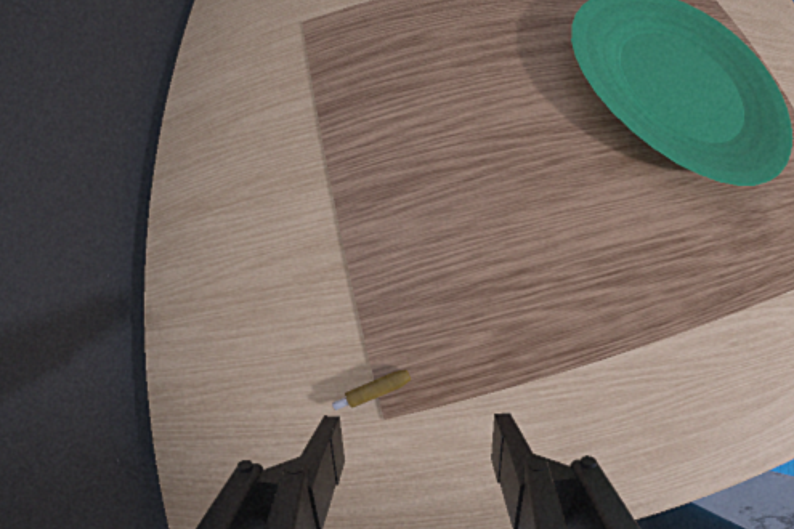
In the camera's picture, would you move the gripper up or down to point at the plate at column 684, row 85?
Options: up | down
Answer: up
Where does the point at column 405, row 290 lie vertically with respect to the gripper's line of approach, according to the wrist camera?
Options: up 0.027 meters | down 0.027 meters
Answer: up 0.027 meters
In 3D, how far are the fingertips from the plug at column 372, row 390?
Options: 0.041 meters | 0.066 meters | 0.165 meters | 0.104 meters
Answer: 0.104 meters
